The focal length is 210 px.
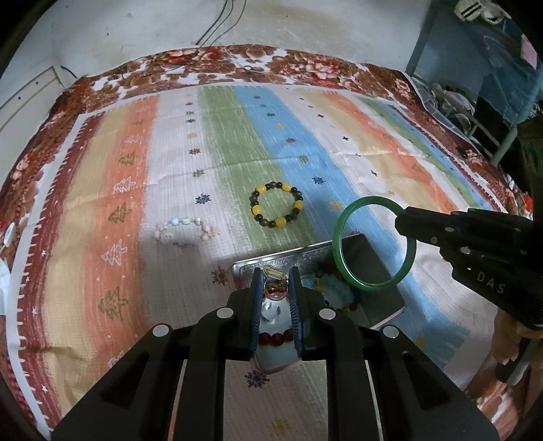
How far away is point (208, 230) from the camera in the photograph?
0.253 metres

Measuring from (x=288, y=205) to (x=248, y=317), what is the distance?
23.5 centimetres

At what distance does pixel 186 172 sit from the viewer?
308 mm

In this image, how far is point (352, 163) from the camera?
15.52 inches

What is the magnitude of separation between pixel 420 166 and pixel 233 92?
578mm

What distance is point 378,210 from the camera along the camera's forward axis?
0.324m

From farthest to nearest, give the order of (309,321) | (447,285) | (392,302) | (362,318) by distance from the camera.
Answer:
(447,285), (362,318), (392,302), (309,321)

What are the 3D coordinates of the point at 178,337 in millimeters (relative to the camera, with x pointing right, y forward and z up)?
(-38, 66, -44)

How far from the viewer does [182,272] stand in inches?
8.45

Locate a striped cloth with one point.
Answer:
[305,142]

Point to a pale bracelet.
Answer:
(185, 231)

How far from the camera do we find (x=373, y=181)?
37.3 cm

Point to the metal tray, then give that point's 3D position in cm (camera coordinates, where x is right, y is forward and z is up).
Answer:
(271,255), at (-0.3, 17.8, -2.8)

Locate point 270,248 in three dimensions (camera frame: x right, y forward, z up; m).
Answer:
(-0.006, 0.256, -0.031)

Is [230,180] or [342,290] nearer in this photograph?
[342,290]

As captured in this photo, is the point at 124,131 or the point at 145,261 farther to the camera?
the point at 124,131

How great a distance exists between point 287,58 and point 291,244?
0.912m

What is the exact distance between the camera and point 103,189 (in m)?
0.262

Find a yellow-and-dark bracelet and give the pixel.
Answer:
[277,204]

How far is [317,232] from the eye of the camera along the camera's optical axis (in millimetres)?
283

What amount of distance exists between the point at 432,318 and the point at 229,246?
0.983ft

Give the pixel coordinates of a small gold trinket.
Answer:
[273,272]
